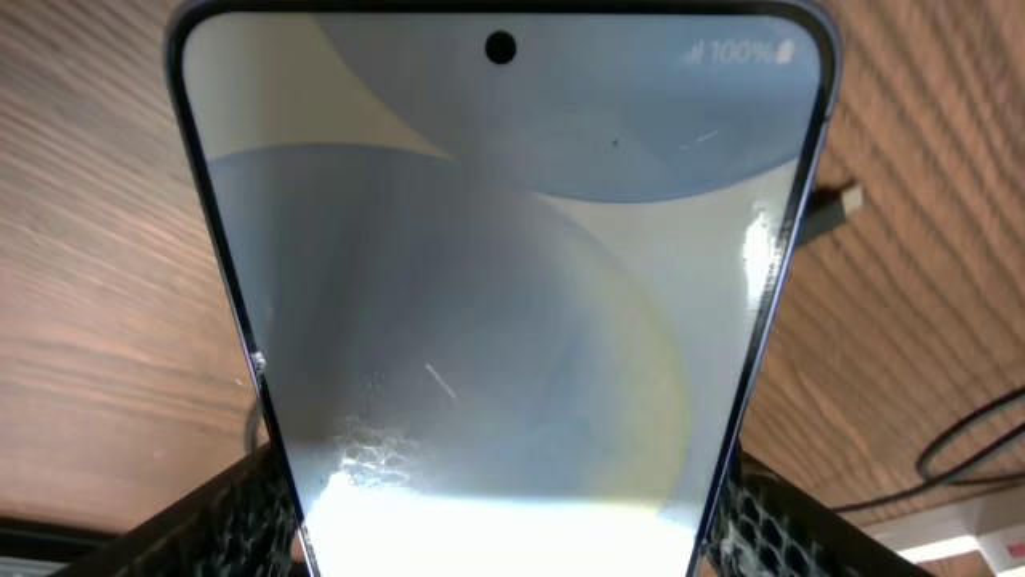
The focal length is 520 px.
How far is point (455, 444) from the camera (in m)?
0.083
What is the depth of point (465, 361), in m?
0.075
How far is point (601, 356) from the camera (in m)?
0.074
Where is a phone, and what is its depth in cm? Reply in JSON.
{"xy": [503, 175], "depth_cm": 6.4}
